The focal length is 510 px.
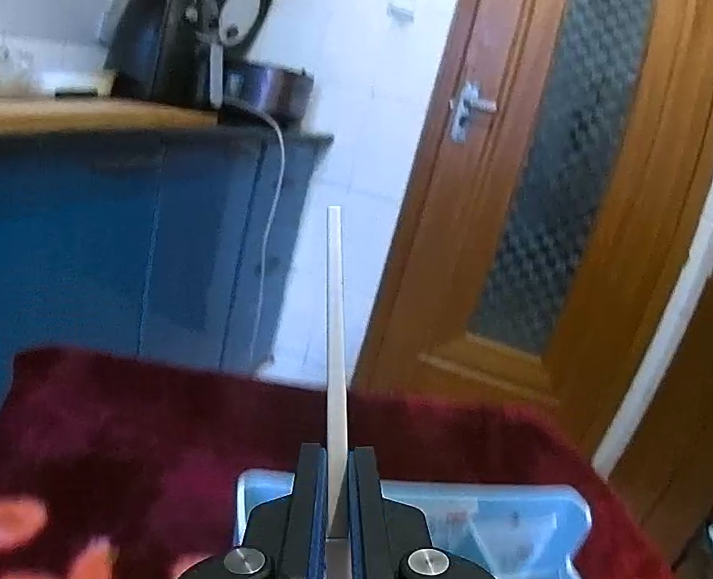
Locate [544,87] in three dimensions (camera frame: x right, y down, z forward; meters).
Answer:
(0.530, -0.576, 1.305)

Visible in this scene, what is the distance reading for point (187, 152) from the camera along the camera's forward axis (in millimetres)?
865

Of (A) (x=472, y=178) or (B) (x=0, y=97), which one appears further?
(A) (x=472, y=178)

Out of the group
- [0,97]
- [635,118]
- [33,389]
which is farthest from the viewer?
[635,118]

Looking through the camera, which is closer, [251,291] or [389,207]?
[251,291]

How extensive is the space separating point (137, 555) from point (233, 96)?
122.9 centimetres

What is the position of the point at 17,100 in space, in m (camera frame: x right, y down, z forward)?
(-0.531, -0.312, 0.646)

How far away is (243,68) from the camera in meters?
1.269

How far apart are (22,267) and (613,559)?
2.435 ft

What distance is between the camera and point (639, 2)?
3.806 feet

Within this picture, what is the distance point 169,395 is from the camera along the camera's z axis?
43.6 cm

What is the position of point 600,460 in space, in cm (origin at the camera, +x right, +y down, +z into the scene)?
(82.5, 56.0, 151.8)

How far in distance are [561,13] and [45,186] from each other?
53.31 inches

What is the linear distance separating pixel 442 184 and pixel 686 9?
3.168ft

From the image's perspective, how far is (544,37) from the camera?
1.263 metres

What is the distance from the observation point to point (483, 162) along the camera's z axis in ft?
4.602

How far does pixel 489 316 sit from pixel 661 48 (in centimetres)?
98.6

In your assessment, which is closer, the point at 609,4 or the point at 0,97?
the point at 0,97

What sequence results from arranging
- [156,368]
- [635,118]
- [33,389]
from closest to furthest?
[33,389] → [156,368] → [635,118]

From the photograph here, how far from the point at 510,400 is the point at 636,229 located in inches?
26.12

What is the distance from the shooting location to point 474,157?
1405mm

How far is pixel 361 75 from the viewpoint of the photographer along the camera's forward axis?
144.7 centimetres

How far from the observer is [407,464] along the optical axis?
43.8 cm
